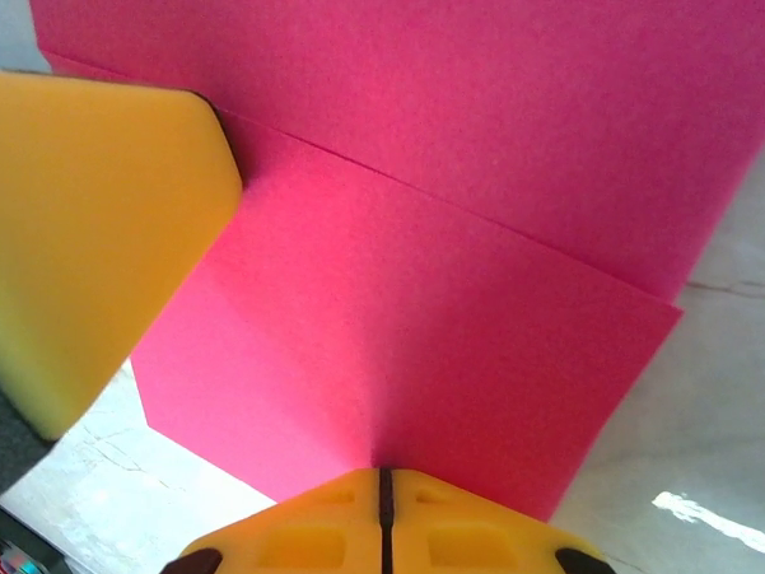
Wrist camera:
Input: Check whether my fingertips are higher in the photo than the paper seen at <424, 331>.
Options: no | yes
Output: no
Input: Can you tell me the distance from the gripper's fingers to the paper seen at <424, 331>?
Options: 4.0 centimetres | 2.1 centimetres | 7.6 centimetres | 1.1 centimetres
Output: 4.0 centimetres
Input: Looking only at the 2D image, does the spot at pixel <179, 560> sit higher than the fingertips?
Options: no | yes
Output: no
